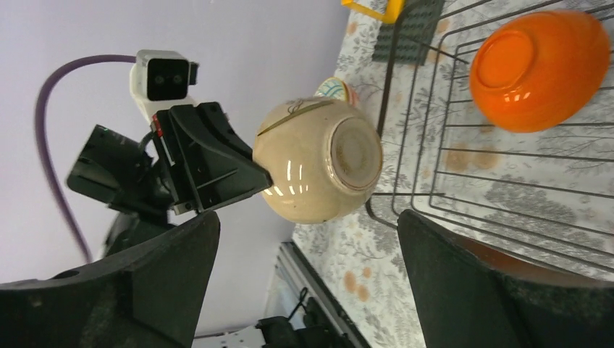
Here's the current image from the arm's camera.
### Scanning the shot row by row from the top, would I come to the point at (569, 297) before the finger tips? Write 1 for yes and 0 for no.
0.

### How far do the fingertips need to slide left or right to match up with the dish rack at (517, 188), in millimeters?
Right: 227 mm.

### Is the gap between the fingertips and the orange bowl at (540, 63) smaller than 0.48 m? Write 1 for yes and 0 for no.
1

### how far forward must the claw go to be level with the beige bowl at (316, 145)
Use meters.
0.085 m.

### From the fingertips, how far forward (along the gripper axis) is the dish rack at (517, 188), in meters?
0.126 m.

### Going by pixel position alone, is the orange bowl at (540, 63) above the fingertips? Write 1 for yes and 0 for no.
1.

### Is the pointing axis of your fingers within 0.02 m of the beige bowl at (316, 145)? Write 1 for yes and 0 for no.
0

